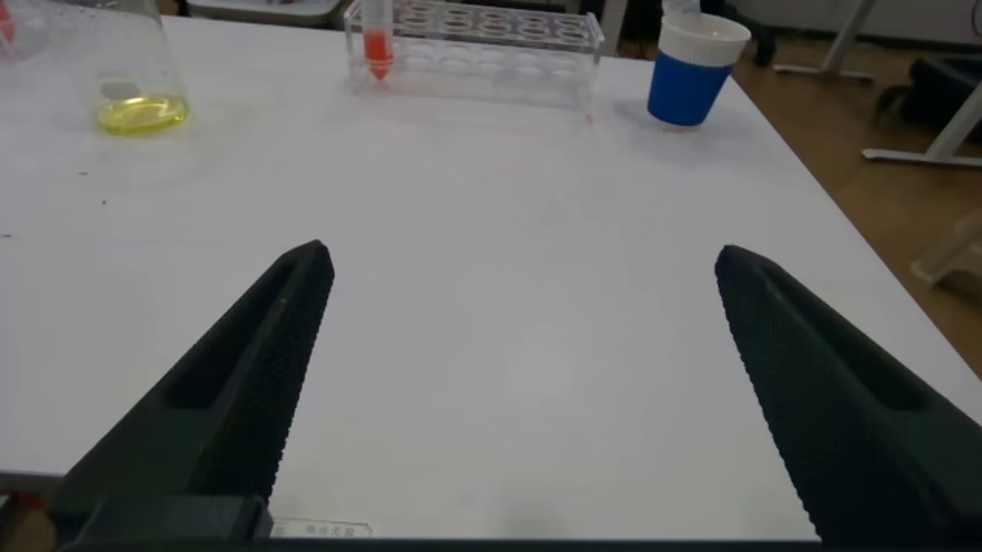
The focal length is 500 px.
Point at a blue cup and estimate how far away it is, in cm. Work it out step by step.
Position in the image: (703, 40)
Edge pixels: (656, 63), (726, 76)
Size in the image = √((726 - 656)² + (76 - 63)²) = 71 px
True size ≈ 6.3 cm
Depth = focal length × true size / size in the image = 500 × 6.3 / 71 = 44.4 cm
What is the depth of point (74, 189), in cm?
35.2
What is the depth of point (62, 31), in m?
0.362
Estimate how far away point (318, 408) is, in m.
0.247
